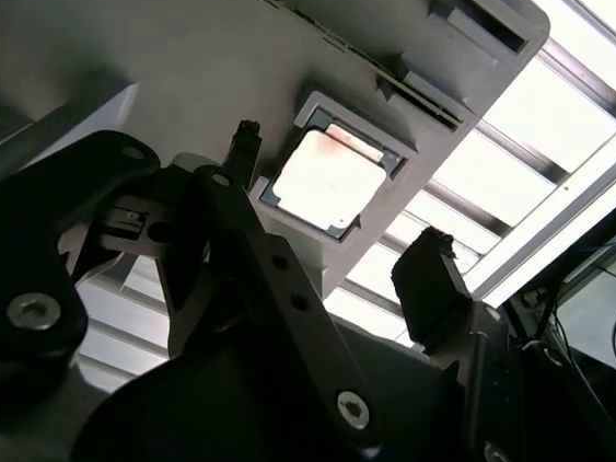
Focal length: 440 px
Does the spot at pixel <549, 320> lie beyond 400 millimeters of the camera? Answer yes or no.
Yes.

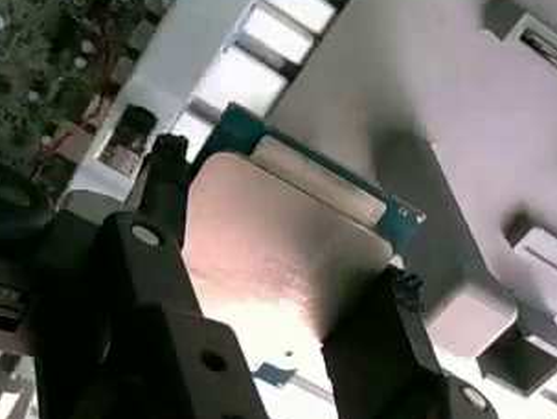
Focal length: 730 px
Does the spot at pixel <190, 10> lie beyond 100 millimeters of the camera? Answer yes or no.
Yes.

